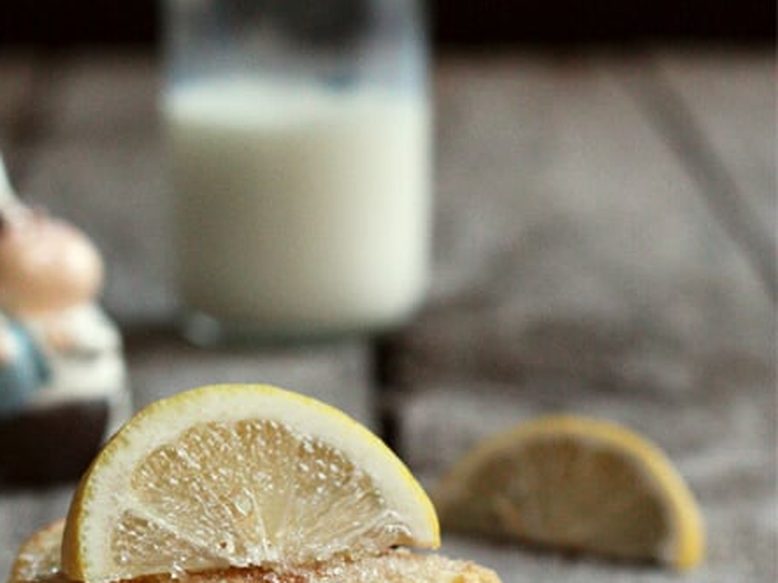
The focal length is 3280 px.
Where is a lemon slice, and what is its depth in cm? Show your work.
Location: (237, 489)
Endpoints: (72, 503), (413, 478)
Size in the image = √((413 - 72)² + (503 - 478)²) = 342 px
Real size ≈ 5.2 cm
Distance = focal length · real size / size in the image = 3280 · 5.2 / 342 = 49.9 cm
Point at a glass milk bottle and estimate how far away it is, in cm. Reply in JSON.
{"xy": [294, 39], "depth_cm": 86.4}
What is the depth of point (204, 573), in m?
0.496
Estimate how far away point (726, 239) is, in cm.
94.7
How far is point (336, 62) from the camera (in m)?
0.864
